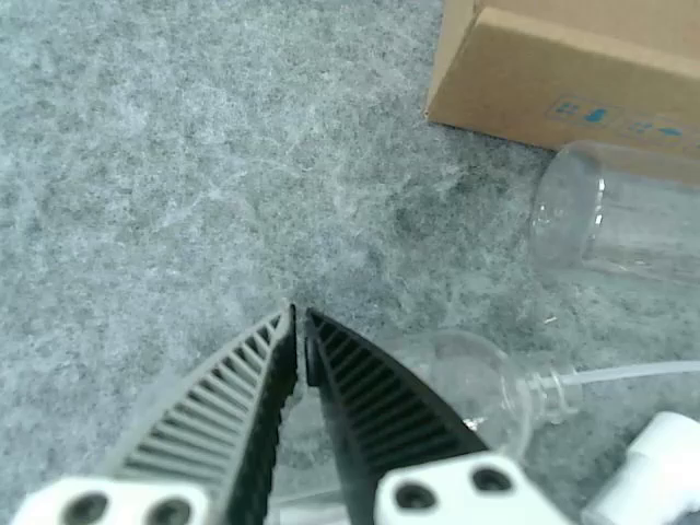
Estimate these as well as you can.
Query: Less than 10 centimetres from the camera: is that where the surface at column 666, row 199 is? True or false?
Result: False.
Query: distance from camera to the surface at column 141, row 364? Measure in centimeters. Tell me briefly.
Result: Approximately 15.0 centimetres.
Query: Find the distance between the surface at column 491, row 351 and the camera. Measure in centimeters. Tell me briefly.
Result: Looks like 15.4 centimetres.
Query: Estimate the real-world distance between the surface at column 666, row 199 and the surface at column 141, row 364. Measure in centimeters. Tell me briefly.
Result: I'd say 17.0 centimetres.
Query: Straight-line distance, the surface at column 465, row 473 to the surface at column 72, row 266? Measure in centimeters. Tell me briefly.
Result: Around 13.3 centimetres, point to point.
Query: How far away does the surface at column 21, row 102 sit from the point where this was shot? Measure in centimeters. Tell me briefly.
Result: Somewhere near 16.3 centimetres.
